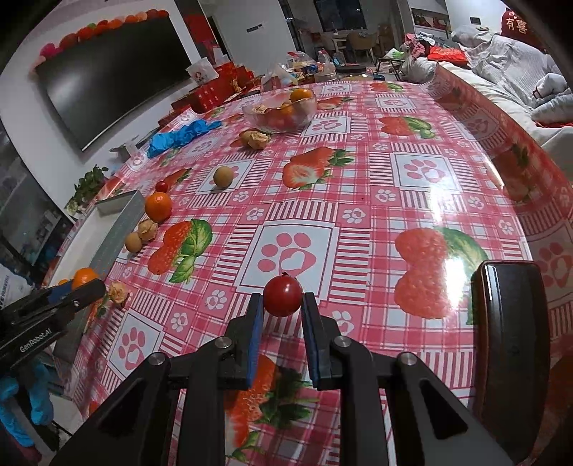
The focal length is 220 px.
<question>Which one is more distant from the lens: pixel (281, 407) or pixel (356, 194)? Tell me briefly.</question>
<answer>The farther one is pixel (356, 194).</answer>
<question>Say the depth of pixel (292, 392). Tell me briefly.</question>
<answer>About 112 mm.</answer>
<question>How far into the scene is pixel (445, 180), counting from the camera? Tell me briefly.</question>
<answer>Roughly 175 mm.</answer>
